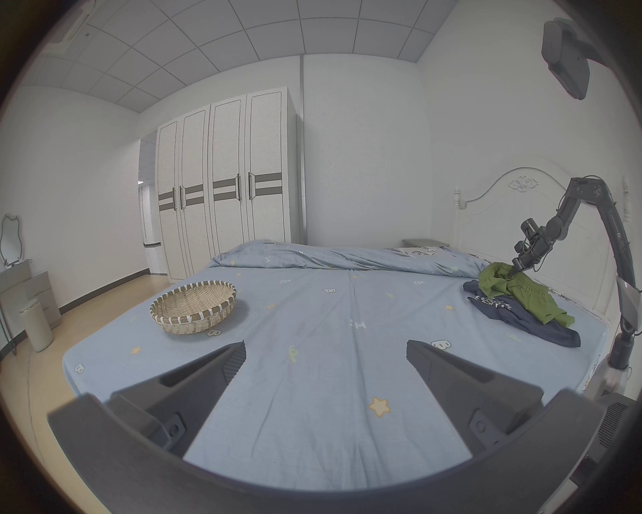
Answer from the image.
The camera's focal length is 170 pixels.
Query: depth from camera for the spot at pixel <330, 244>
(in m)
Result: 2.03 m
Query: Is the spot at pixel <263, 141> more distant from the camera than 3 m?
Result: nope
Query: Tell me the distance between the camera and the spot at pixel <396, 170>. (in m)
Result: 1.79 m
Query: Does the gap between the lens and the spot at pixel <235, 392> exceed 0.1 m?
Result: yep
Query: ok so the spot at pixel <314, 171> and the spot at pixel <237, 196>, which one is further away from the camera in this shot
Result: the spot at pixel <314, 171>
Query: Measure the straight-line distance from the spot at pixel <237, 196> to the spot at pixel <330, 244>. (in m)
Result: 1.12 m
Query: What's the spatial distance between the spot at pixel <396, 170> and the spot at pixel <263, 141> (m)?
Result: 1.46 m
